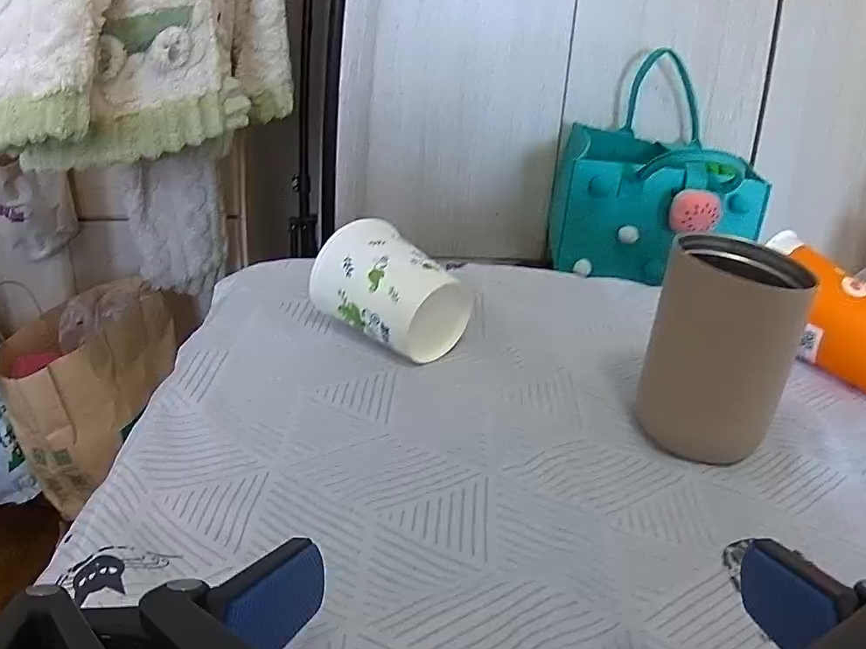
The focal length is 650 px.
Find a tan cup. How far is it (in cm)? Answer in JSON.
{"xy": [733, 303], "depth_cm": 27.9}
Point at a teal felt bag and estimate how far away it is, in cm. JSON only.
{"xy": [616, 205], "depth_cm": 84.2}
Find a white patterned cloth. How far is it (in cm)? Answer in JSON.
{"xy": [524, 564], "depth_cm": 25.3}
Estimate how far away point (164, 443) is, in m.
0.276
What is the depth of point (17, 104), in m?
0.395
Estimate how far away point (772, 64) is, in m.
0.959
